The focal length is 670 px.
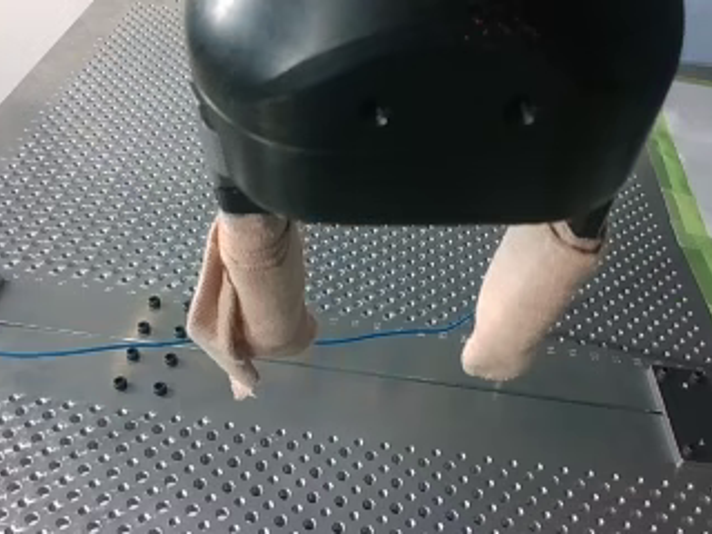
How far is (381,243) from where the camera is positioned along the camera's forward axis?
69.3cm

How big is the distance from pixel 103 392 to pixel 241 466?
0.125 m

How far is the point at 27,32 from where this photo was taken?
1.678 metres

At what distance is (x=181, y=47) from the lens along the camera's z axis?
953mm

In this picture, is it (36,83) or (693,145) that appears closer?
(36,83)

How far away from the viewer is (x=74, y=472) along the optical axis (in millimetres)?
465

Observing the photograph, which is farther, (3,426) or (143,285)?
(143,285)

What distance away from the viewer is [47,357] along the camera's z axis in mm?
535

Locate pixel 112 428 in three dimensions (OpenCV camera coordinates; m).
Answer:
(-0.179, 0.118, 0.494)

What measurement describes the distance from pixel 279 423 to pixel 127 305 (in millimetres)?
177

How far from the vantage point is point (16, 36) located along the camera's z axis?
1689mm

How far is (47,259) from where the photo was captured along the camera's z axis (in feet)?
2.015

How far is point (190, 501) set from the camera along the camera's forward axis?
0.460 m

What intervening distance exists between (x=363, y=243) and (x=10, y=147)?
15.47 inches

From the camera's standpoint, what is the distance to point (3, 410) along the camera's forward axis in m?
0.494

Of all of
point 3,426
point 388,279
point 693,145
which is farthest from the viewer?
point 693,145

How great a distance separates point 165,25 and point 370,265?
564 millimetres

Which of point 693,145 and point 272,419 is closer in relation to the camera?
point 272,419

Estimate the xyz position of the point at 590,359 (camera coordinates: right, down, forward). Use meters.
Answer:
(0.212, 0.083, 0.609)

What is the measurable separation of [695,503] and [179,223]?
0.515 meters

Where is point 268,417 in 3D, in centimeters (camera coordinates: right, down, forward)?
(-6.8, 11.6, 51.9)

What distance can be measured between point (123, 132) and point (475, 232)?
16.27 inches

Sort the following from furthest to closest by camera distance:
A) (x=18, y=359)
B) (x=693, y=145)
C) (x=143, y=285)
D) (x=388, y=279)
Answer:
(x=693, y=145), (x=388, y=279), (x=143, y=285), (x=18, y=359)
